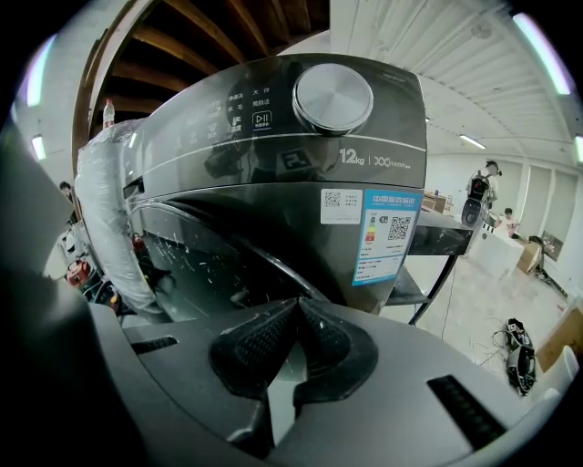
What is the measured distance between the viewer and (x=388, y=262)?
14.0cm

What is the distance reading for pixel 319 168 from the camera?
0.112m

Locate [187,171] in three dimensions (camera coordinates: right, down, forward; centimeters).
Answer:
(-12.6, -7.0, 12.5)

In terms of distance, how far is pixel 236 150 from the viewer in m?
0.112

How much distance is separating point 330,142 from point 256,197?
0.271 ft

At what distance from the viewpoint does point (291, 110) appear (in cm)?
9.5

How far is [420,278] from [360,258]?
63.10 inches

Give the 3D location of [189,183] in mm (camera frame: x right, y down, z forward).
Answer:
(-126, -57, 130)

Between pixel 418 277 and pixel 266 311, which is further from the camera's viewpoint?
pixel 418 277

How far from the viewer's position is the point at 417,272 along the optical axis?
115.4 cm

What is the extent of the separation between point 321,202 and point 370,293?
13.5 cm

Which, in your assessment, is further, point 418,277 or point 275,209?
point 418,277

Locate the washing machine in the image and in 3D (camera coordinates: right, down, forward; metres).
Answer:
(273, 182), at (-0.022, -0.045, 0.120)

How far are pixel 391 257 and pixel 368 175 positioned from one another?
95mm

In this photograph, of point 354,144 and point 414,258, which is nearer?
point 354,144

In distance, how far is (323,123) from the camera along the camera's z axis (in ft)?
0.280

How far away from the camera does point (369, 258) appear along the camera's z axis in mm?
138

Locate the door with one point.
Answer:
(195, 260)

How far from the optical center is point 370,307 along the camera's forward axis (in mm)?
175
